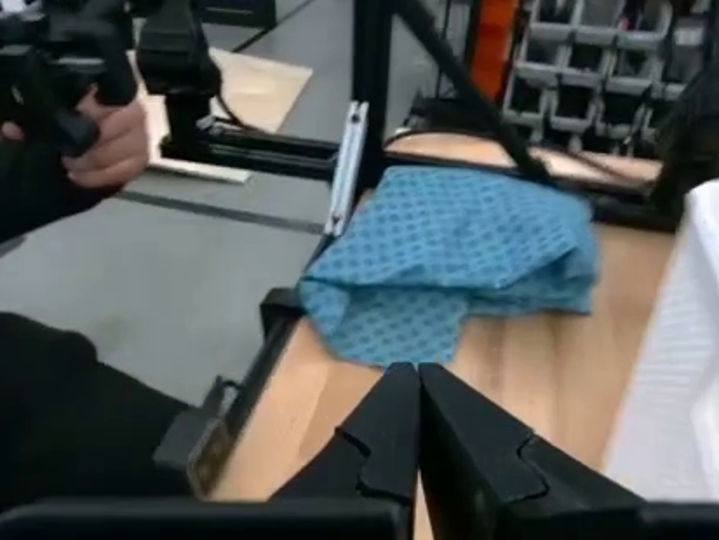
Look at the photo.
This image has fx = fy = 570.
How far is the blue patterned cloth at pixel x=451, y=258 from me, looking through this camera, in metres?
about 0.497 metres

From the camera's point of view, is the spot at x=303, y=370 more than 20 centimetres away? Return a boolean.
true

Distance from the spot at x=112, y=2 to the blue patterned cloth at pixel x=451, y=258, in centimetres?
about 34.5 centimetres

